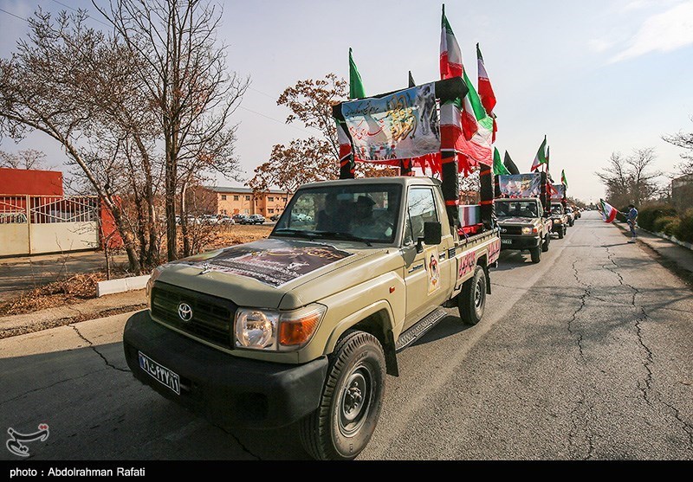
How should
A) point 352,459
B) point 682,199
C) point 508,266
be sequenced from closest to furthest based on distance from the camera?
point 352,459, point 508,266, point 682,199

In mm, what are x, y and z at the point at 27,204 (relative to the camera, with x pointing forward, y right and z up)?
(14086, -12498, 1424)

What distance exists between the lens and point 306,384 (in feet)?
6.95

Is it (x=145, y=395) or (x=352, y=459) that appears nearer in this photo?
(x=352, y=459)

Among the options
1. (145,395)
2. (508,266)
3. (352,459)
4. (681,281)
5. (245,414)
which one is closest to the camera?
(245,414)

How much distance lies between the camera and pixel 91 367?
4.10 m

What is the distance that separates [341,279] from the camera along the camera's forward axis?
2.51 m

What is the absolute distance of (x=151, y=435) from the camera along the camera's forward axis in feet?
9.27

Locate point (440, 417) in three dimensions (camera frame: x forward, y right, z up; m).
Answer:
(3.09, 0.81, -1.52)

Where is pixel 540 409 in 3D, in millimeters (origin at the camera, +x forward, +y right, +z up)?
(3195, 1727, -1500)

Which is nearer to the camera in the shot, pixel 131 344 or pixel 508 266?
pixel 131 344

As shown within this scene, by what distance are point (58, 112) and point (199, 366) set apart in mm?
9704

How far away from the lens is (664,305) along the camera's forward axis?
260 inches

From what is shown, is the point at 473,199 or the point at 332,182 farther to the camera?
the point at 473,199

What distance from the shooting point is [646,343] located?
4.77 meters

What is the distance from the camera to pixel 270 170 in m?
12.4

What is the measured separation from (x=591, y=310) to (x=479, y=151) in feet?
11.2

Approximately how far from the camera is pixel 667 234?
57.7 feet

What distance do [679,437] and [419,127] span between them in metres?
4.34

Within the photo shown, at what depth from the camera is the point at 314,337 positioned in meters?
2.24

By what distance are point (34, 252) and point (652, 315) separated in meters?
19.5

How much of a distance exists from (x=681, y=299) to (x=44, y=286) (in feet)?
42.8

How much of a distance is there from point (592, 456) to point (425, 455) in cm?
118
